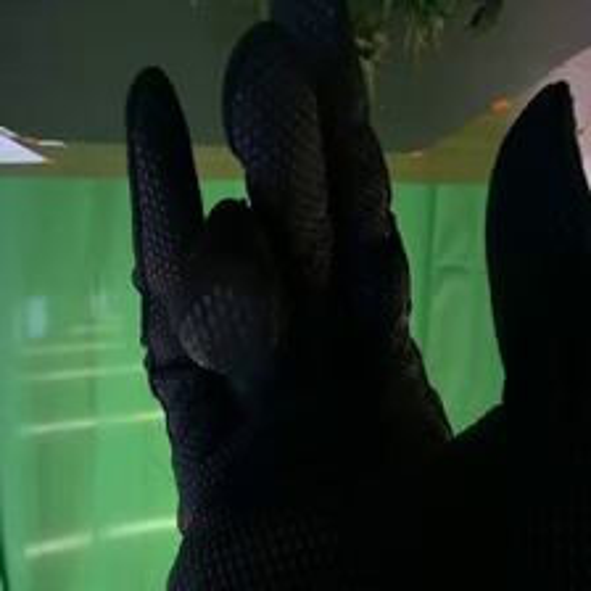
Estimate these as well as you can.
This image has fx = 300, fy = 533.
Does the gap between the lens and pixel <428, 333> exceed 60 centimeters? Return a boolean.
True
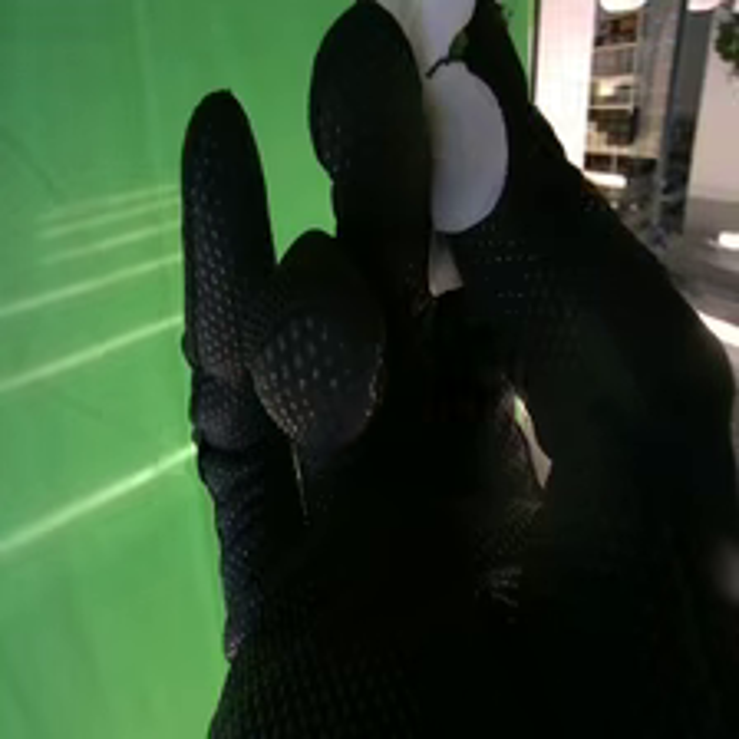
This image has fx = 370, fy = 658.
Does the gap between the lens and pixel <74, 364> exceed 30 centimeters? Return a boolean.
True
